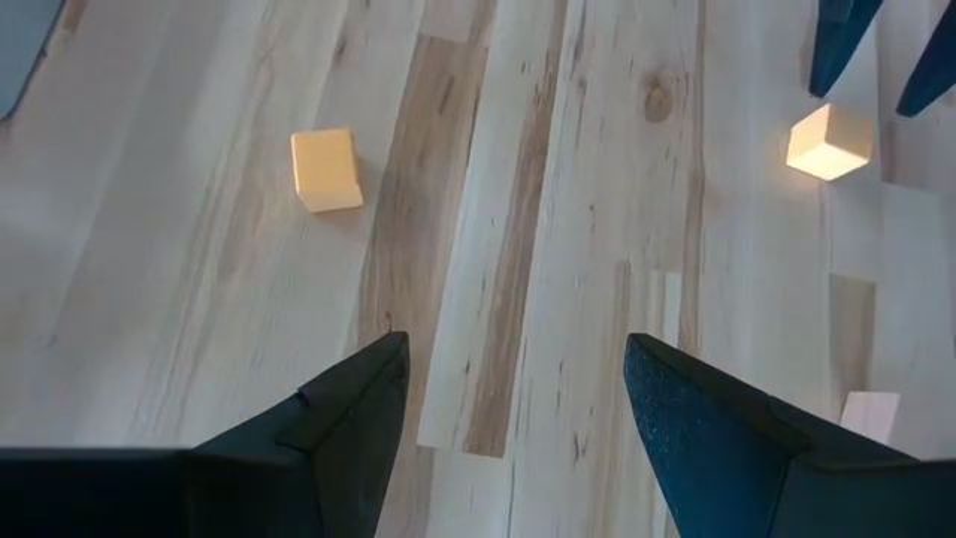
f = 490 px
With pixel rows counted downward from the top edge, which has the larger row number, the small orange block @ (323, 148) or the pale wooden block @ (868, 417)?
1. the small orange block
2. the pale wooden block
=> 2
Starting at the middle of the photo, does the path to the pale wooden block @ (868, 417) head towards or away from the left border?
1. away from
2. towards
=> 1
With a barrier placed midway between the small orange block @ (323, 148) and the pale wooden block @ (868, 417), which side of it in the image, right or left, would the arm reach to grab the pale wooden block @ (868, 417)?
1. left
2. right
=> 2
